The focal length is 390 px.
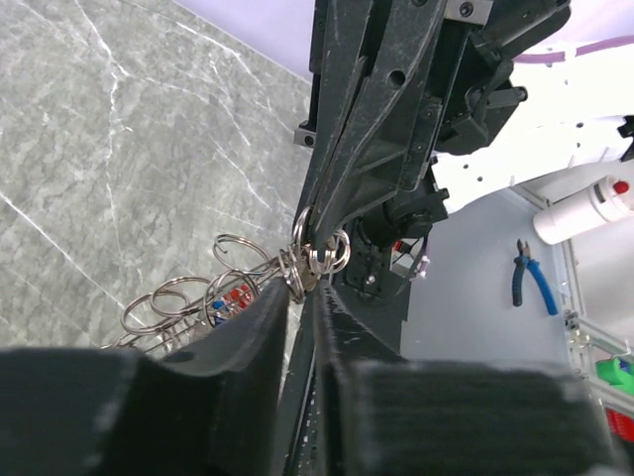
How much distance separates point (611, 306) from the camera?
1.06 metres

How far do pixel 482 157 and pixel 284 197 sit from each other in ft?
0.85

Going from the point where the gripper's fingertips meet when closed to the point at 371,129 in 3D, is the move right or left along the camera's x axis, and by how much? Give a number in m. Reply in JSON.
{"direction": "right", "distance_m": 0.029}

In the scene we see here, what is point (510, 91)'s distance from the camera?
29.6 centimetres

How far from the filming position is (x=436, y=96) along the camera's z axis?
19.6 cm

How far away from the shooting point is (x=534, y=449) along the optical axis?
29 mm

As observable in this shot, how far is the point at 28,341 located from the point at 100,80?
0.32 meters

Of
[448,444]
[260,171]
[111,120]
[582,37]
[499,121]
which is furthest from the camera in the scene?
[582,37]

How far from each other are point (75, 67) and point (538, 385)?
0.58m

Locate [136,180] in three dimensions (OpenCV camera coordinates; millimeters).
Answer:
(-209, -69, 450)

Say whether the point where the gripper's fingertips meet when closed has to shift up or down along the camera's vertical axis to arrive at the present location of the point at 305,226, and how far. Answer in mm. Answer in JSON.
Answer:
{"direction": "up", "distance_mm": 23}

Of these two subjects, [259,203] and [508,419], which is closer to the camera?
[508,419]

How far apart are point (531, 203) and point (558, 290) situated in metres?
0.20

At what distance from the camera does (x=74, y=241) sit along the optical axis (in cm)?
39.2

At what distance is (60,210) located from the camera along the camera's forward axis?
39.8 cm

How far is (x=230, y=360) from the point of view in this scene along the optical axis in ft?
0.24

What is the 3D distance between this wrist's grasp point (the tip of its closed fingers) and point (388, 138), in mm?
91

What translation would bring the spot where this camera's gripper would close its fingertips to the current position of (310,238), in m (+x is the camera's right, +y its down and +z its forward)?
(0.004, -0.019, 0.012)

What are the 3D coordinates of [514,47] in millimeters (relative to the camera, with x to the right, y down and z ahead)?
(132, -129, 255)

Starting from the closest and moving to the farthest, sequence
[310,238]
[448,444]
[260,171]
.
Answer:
[448,444]
[310,238]
[260,171]

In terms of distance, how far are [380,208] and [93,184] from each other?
0.35 metres

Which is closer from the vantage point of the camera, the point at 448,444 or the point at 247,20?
the point at 448,444

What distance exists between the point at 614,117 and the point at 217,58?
0.52m

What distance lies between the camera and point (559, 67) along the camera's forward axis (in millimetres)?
307

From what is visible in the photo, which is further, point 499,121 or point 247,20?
point 247,20

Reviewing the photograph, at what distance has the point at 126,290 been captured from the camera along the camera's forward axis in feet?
1.30

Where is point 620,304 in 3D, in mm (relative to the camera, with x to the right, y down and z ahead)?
(842, 178, 1058)
